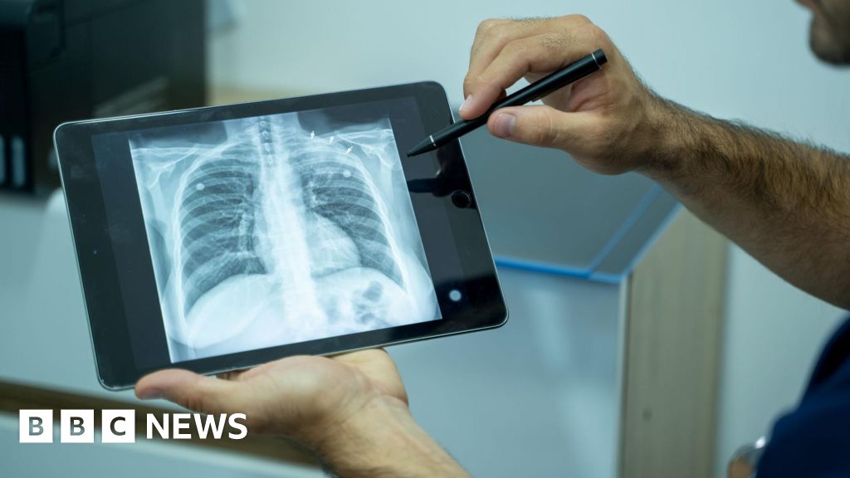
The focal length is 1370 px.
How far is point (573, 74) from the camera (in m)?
0.708
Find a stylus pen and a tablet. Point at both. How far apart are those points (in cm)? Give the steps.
Stylus pen: at (516, 100), depth ≈ 70.4 cm
Tablet: at (275, 232), depth ≈ 68.6 cm
Gap in the image plane ≈ 14.0 cm
Depth gap = 70.4 - 68.6 = 1.8 cm
Total distance = sqrt(gap in the image plane^2 + depth gap^2) = sqrt(14.0^2 + 1.8^2) = 14.1 cm
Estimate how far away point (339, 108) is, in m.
0.717
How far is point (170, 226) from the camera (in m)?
0.677
